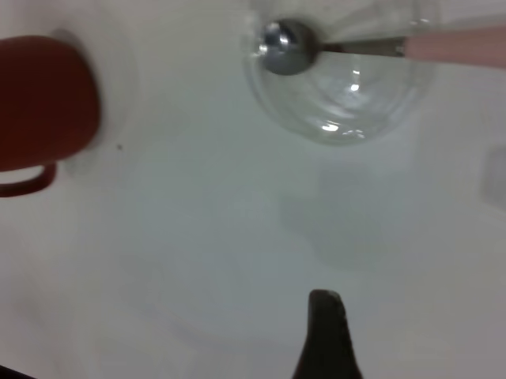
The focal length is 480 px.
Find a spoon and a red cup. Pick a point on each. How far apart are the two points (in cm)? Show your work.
Spoon: pixel (290, 46), depth ≈ 23.0 cm
Red cup: pixel (50, 103), depth ≈ 32.2 cm
Gap across the image ≈ 15.2 cm
Depth gap = 32.2 − 23.0 = 9.2 cm
Total distance = √(gap across the image² + depth gap²) = √(15.2² + 9.2²) = 17.8 cm
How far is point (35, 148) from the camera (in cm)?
32.5
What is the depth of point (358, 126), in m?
0.23
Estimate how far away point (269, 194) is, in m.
0.28
